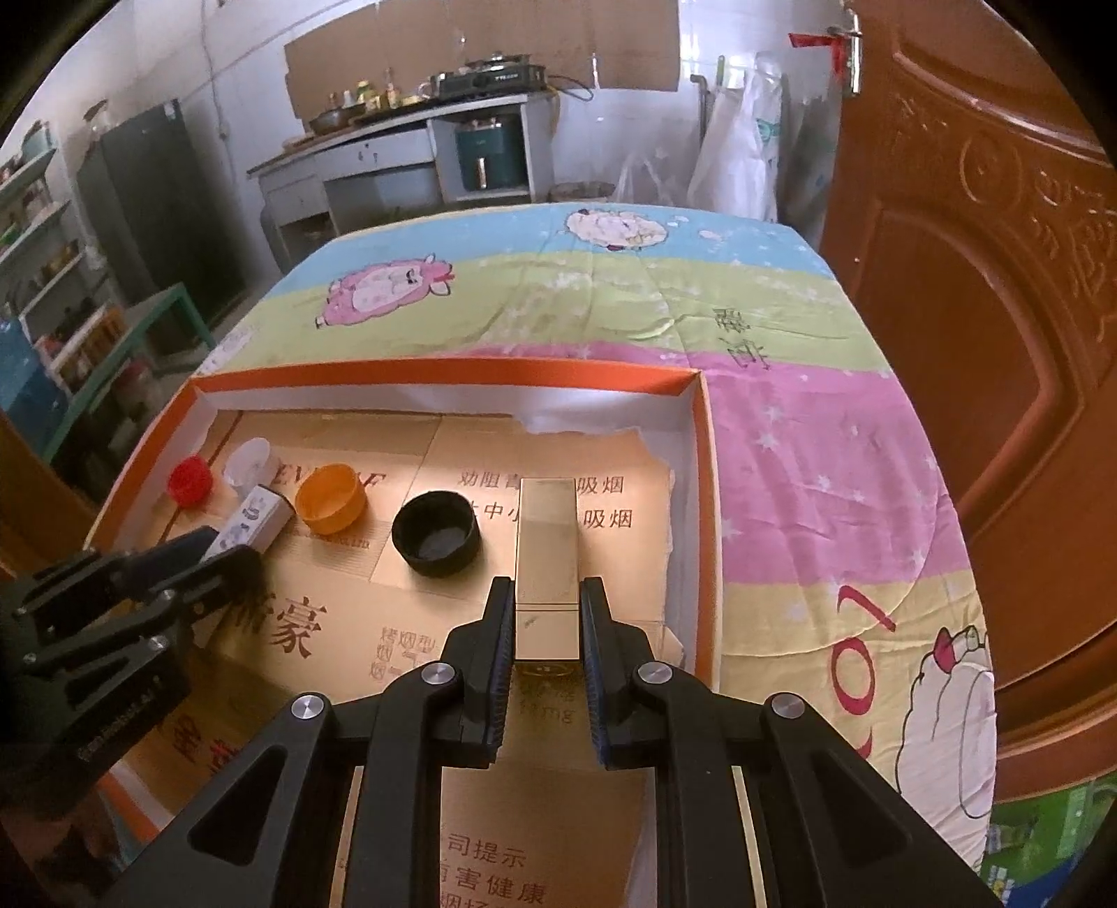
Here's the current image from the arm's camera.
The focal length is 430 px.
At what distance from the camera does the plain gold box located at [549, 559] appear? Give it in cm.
12.2
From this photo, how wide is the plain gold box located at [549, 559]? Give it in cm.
1.8
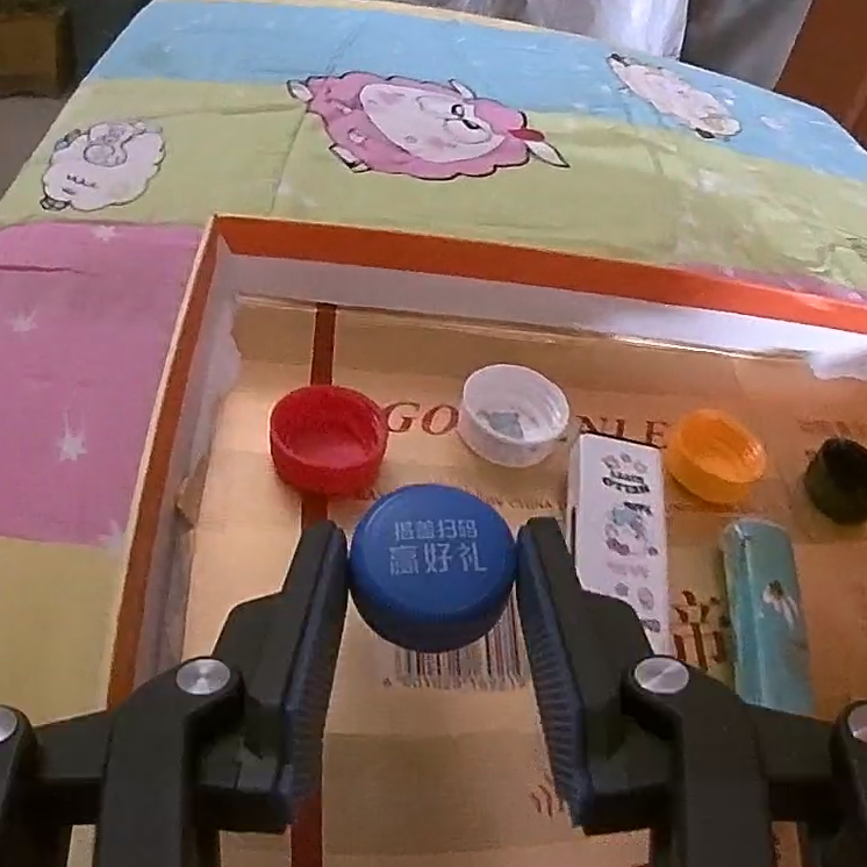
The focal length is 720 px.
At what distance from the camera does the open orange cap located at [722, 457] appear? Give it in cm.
20.2
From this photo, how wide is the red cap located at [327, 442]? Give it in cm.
3.1
